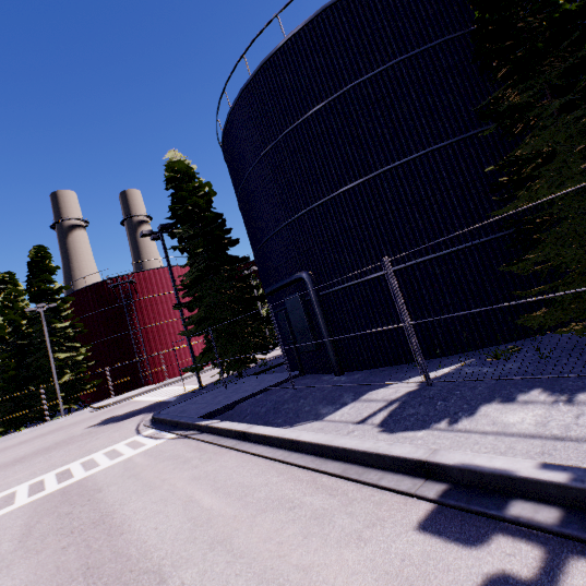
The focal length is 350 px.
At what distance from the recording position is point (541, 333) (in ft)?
32.2

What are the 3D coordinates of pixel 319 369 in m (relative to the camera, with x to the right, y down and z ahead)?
(1.01, 2.96, 14.06)

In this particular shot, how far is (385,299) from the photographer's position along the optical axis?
11492 millimetres

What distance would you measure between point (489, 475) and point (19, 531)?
29.1 ft

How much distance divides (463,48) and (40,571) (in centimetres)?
1558

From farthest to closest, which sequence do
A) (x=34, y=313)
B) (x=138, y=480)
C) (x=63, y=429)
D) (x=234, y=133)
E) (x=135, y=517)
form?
(x=34, y=313) > (x=63, y=429) > (x=234, y=133) > (x=138, y=480) > (x=135, y=517)

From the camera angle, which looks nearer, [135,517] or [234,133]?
[135,517]

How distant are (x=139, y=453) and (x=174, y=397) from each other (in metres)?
11.3

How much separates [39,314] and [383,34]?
35130mm

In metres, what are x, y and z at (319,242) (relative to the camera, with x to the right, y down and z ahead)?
(0.94, -1.87, 12.71)

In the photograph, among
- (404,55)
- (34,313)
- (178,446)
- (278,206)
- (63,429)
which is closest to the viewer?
(178,446)

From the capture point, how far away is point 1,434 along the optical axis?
29.5 m

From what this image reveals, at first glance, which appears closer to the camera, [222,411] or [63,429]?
[222,411]

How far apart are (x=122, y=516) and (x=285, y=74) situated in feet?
45.7

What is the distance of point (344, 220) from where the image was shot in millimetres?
11956

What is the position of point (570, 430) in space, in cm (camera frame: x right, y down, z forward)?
(396, 195, 534)

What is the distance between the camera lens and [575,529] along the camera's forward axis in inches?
130

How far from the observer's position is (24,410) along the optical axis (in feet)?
104

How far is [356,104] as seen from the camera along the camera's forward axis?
1130cm

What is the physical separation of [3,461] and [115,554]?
1695 centimetres

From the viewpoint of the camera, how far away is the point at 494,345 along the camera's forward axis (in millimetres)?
10311

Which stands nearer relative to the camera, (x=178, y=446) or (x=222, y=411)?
(x=178, y=446)

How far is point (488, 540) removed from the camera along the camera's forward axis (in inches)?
140
